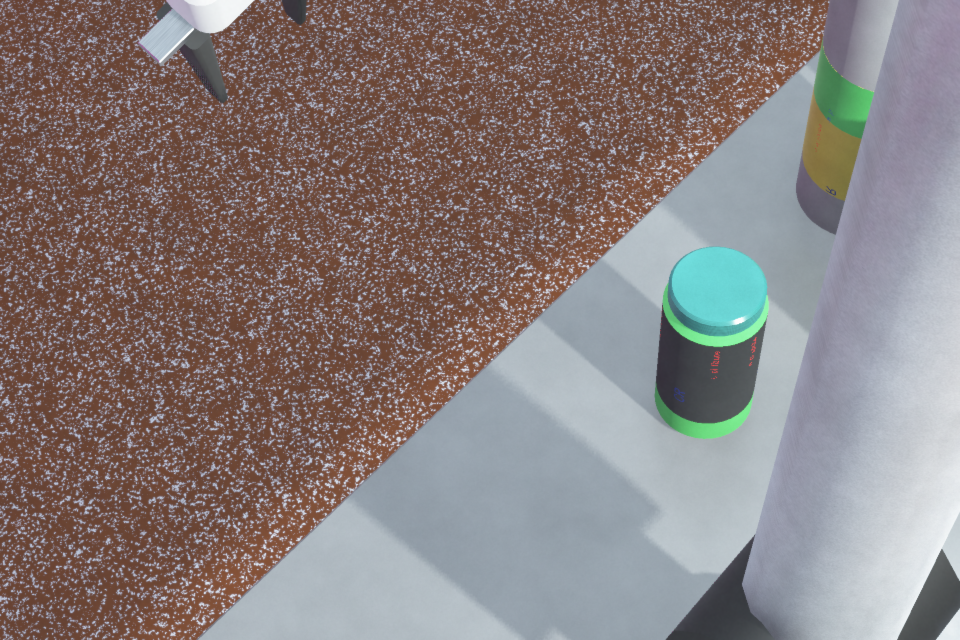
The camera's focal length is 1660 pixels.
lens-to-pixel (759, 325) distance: 1.019 m
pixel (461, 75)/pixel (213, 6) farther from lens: pixel (461, 75)
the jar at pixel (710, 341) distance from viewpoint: 1.013 m
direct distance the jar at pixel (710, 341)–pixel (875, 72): 0.210 m
